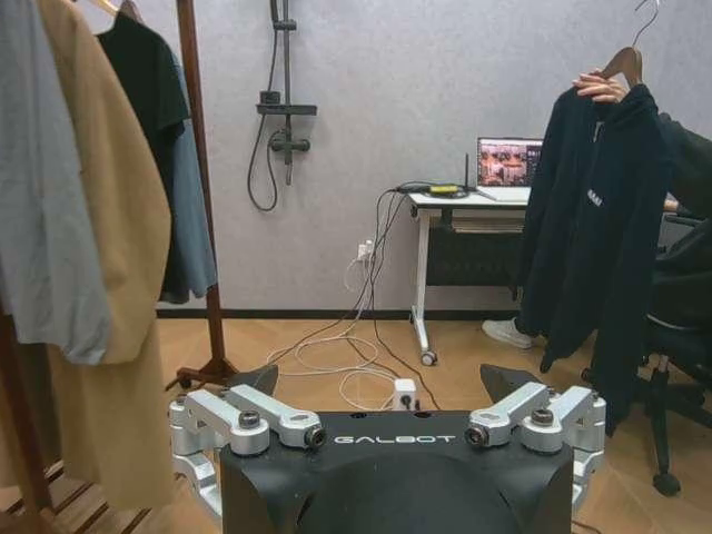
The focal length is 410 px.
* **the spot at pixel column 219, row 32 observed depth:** 1765 mm
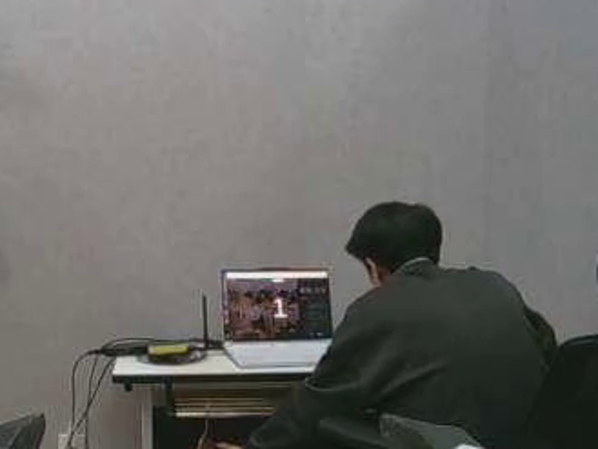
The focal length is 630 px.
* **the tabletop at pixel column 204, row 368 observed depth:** 1682 mm
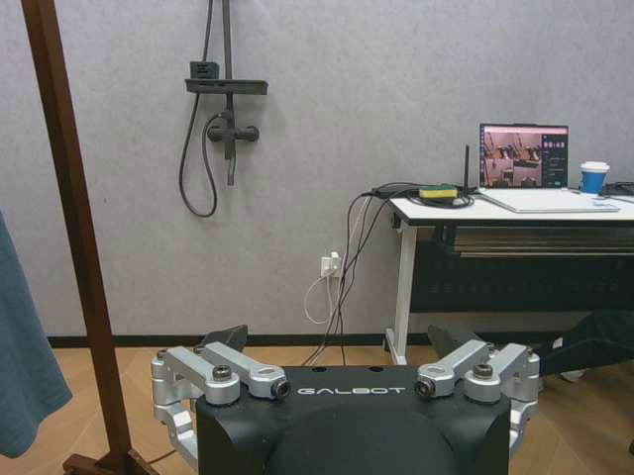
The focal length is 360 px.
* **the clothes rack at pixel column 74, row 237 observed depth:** 754 mm
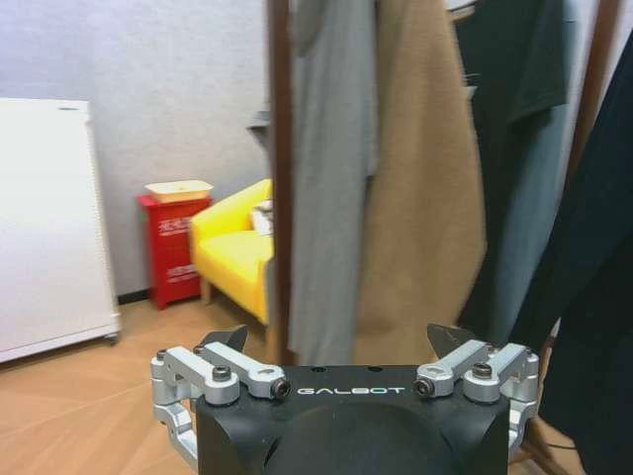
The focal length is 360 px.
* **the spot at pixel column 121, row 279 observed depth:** 2006 mm
